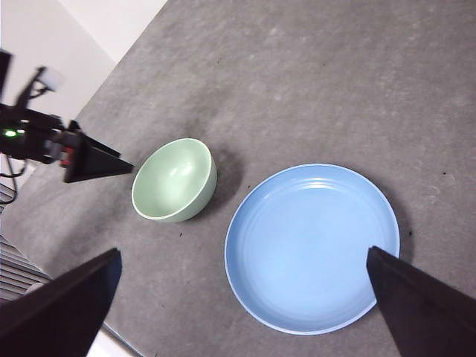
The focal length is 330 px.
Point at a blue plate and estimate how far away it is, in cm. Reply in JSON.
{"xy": [303, 230], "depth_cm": 40.8}
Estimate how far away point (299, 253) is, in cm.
39.5
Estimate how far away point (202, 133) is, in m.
0.587
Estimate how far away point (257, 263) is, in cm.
40.6
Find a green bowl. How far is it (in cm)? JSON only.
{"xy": [174, 185], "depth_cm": 53.8}
